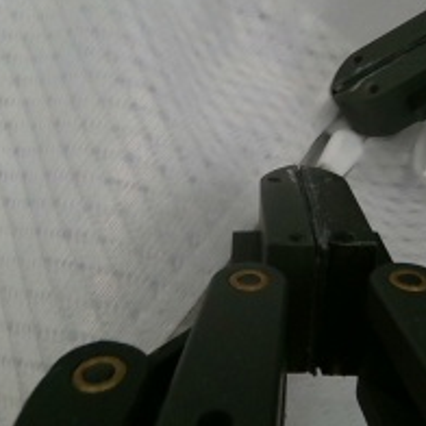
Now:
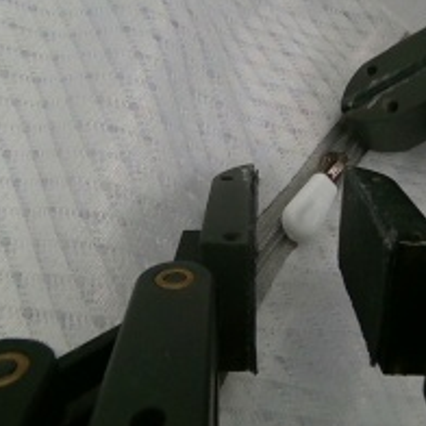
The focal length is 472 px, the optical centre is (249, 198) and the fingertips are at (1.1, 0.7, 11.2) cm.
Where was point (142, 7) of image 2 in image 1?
[106, 50]
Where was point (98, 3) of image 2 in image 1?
[67, 47]
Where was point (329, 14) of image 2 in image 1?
[293, 53]
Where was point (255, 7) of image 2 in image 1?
[223, 46]
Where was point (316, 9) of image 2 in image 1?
[281, 49]
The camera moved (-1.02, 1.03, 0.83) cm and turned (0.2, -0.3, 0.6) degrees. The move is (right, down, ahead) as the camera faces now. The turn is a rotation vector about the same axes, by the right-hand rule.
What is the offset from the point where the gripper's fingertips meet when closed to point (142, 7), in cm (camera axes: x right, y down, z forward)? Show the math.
Match in image 1: (106, 50)
Lens distortion: small
With the camera's turn undone = (106, 50) rotated by (-0.2, 0.3, -0.6) degrees = (107, 54)
Shift in y = 54 - 7 = 47 px
Pixels from centre = 54 - 198 = -144 px
Depth = (focal length * move down - pixels from centre * move ahead) / shift = (472 * 1.03 - (-144) * 0.83) / 47 = (486.16 - (-119.52)) / 47 = 605.68 / 47 = 12.9 cm
Right of the camera = (x - centre x) * depth / focal length = (142 - 249) * 12.9 / 472 = -2.9 cm
Down from the camera = (y - centre y) * depth / focal length = (7 - 198) * 12.9 / 472 = -5.2 cm
From the fingertips = (right, down, depth) - fingertips = (-2.9, -5.2, 12.9) - (1.1, 0.7, 11.2) = (-4.0, -5.9, 1.7) cm
Is that point where the fingertips would close? no
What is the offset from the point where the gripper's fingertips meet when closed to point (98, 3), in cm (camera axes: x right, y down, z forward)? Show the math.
Match in image 1: (67, 47)
Lens distortion: small
With the camera's turn undone = (67, 47) rotated by (-0.2, 0.3, -0.6) degrees = (68, 51)
Shift in y = 51 - 3 = 48 px
Pixels from centre = 51 - 198 = -147 px
Depth = (focal length * move down - pixels from centre * move ahead) / shift = (472 * 1.03 - (-147) * 0.83) / 48 = (486.16 - (-122.01)) / 48 = 608.17 / 48 = 12.7 cm
Right of the camera = (x - centre x) * depth / focal length = (98 - 249) * 12.7 / 472 = -4.1 cm
Down from the camera = (y - centre y) * depth / focal length = (3 - 198) * 12.7 / 472 = -5.2 cm
From the fingertips = (right, down, depth) - fingertips = (-4.1, -5.2, 12.7) - (1.1, 0.7, 11.2) = (-5.2, -5.9, 1.5) cm
Is that point where the fingertips would close? no
